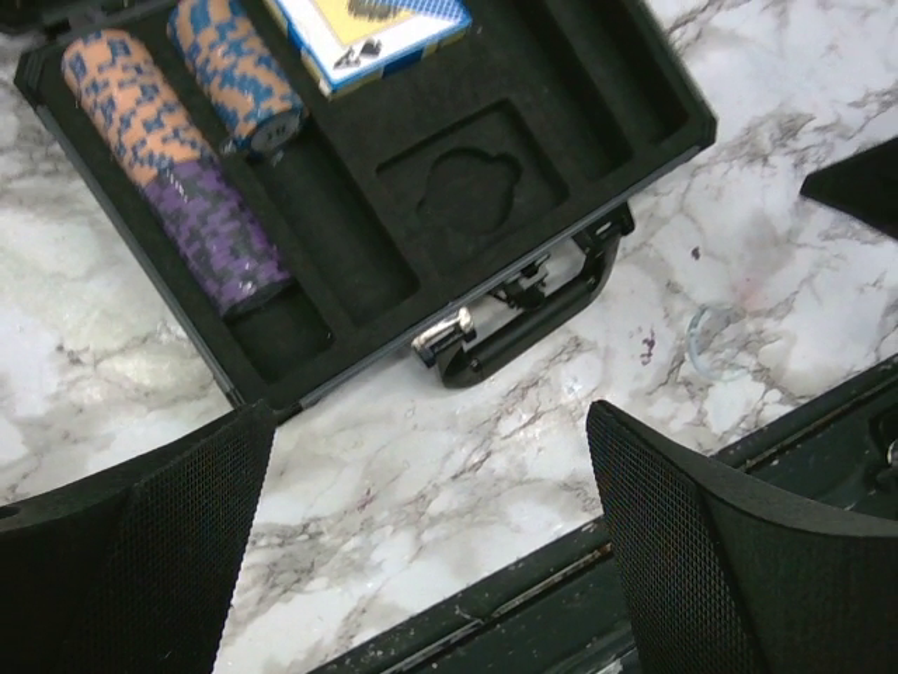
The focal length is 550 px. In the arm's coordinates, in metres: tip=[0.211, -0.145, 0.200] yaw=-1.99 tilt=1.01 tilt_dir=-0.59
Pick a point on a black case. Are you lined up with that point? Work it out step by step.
Black case: at (425, 190)
Where the gripper would land if it went straight down: (357, 410)
Gap right in the picture ~ 0.031 m
Gap up in the picture ~ 0.123 m
Picture right, in the arm's axes = (cos(yaw), sin(yaw)) = (cos(-1.99), sin(-1.99)) = (-0.407, -0.913)
Picture up, in the arm's axes = (-sin(yaw), cos(yaw)) = (0.913, -0.407)
Move = gap right * picture right + gap up * picture up = 0.031 * (-0.407, -0.913) + 0.123 * (0.913, -0.407) = (0.100, -0.078) m
New position = tip + move = (0.211, -0.145) + (0.100, -0.078) = (0.311, -0.223) m
Distance to move = sqrt(0.100**2 + (-0.078)**2) = 0.127 m
Lined up (within 0.02 m)? 0.127 >= 0.02, so no
